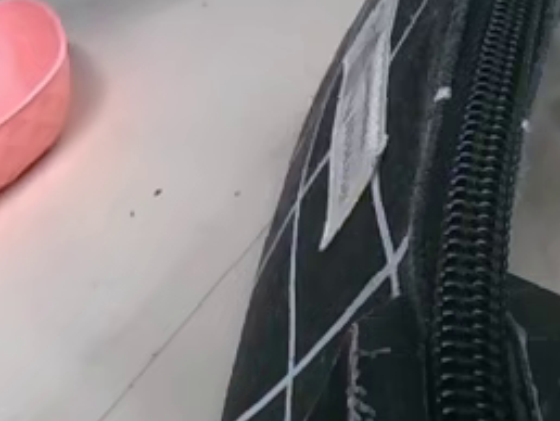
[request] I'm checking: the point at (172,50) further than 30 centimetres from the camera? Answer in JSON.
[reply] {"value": true}
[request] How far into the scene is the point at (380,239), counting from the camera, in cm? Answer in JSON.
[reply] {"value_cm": 10.8}
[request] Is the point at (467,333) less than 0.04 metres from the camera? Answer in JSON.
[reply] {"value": false}
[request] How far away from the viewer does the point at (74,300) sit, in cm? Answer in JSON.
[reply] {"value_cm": 27.2}
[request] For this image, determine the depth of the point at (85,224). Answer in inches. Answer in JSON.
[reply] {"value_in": 12.0}
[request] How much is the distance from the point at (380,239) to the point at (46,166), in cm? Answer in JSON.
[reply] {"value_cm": 26.9}
